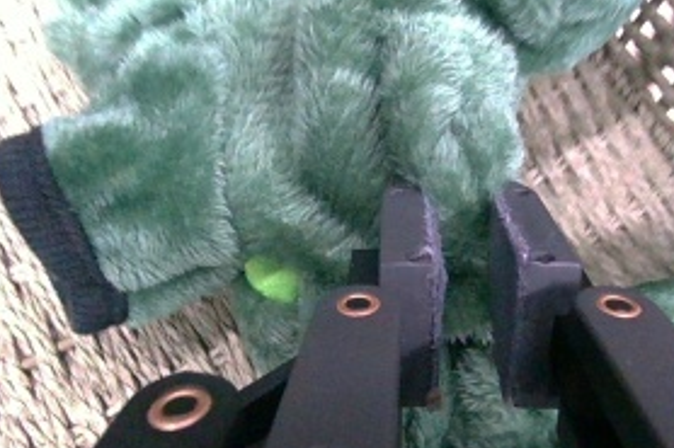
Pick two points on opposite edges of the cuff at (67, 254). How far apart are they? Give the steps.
Physical span ~ 4.3 cm
Edge pixels: (7, 138), (105, 327)
Apparent span = sqrt((105 - 7)**2 + (327 - 138)**2) = 213 px
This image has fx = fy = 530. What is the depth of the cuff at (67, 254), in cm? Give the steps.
Distance from the camera = focal length * physical span / apparent span = 530 * 4.3 / 213 = 10.7 cm
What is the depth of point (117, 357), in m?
0.151
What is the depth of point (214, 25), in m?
0.112
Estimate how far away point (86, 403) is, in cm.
14.8
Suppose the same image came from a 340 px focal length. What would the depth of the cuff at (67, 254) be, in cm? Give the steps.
Distance from the camera = focal length * physical span / apparent span = 340 * 4.3 / 213 = 6.9 cm
